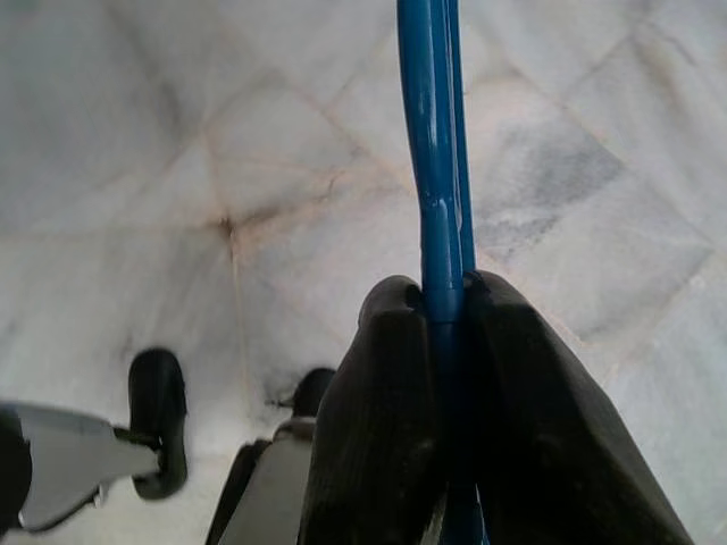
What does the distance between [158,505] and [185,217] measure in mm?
403

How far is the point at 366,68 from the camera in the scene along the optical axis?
2.274 feet

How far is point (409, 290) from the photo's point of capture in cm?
8.1

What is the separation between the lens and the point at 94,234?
65.5 cm

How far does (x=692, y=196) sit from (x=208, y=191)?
28.49 inches

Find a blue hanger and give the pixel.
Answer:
(428, 149)

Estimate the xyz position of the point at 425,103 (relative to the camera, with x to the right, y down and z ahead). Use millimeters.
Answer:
(10, -29, 81)

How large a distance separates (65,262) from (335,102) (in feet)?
1.489

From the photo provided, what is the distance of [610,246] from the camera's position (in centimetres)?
68.1

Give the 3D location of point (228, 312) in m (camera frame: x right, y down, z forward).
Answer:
(-0.194, 0.062, 0.648)

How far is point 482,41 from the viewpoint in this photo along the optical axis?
70.8 cm

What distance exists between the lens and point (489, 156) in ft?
2.256

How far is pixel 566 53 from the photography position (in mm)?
712

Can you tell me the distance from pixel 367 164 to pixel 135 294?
1.247 ft

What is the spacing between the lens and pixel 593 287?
2.212ft
